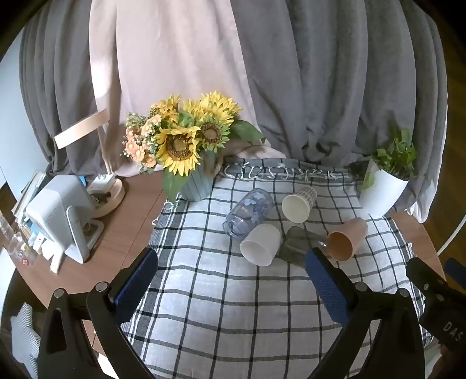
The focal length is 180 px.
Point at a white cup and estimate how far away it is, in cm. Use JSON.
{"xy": [259, 247], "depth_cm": 30.6}
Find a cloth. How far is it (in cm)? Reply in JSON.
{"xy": [212, 313], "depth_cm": 26.3}
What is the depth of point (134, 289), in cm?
6.9
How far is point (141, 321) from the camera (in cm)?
23.9
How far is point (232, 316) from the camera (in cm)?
25.9
